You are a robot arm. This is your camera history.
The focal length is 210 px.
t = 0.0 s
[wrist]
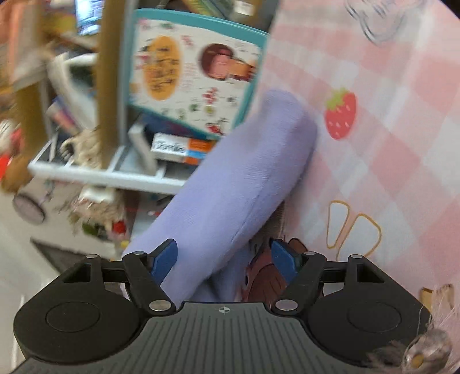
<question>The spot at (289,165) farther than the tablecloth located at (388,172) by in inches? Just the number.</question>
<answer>2.9</answer>
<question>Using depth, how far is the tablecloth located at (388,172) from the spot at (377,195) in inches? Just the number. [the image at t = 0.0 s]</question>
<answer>0.6</answer>
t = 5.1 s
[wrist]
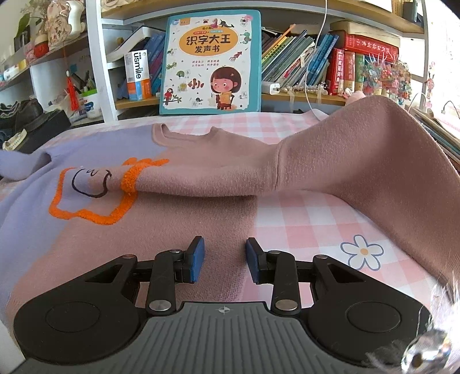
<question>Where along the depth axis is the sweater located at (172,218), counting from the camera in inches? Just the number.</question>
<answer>6.9</answer>
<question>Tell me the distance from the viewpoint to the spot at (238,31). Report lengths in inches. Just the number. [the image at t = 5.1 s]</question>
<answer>16.1</answer>
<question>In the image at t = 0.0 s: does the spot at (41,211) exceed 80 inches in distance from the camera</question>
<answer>No</answer>
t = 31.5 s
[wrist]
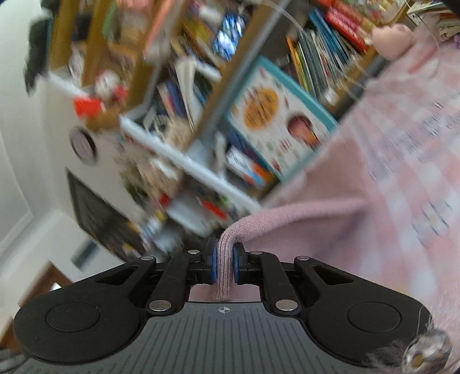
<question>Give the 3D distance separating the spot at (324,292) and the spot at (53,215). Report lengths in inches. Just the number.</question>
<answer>138.4</answer>
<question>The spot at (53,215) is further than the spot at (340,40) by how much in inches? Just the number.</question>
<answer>81.0</answer>
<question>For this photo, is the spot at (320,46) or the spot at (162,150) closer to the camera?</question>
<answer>spot at (320,46)</answer>
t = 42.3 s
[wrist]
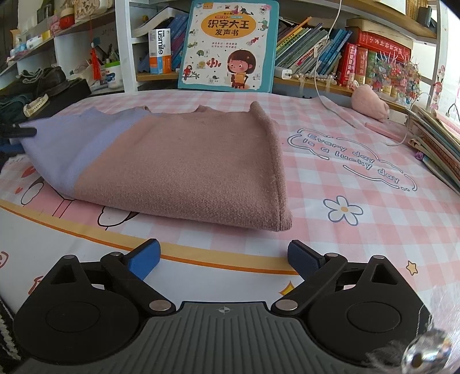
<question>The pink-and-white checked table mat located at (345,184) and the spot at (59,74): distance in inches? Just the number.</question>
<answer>32.3</answer>
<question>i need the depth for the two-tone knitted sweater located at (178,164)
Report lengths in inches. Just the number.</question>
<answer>7.7</answer>
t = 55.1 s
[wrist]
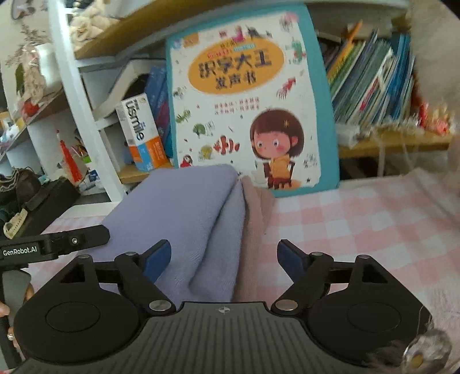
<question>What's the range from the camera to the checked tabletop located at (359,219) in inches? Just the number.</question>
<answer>8.0</answer>
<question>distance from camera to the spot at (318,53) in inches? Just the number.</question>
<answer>8.8</answer>
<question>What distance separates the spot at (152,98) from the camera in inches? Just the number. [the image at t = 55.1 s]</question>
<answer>15.1</answer>
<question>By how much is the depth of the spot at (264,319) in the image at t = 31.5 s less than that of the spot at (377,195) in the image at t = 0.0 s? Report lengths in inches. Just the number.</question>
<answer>1.8</answer>
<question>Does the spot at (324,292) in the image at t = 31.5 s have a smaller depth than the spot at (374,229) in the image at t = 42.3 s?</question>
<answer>Yes</answer>
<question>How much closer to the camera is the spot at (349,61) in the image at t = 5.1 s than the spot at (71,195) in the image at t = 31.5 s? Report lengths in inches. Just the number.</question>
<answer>58.9</answer>
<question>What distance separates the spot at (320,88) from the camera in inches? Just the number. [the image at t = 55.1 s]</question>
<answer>9.3</answer>
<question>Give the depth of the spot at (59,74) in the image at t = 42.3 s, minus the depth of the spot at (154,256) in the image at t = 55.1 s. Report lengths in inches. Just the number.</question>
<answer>14.3</answer>
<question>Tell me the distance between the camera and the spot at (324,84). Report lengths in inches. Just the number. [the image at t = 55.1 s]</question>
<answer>9.2</answer>
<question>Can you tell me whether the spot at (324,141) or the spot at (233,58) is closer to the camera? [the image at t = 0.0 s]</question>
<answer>spot at (324,141)</answer>
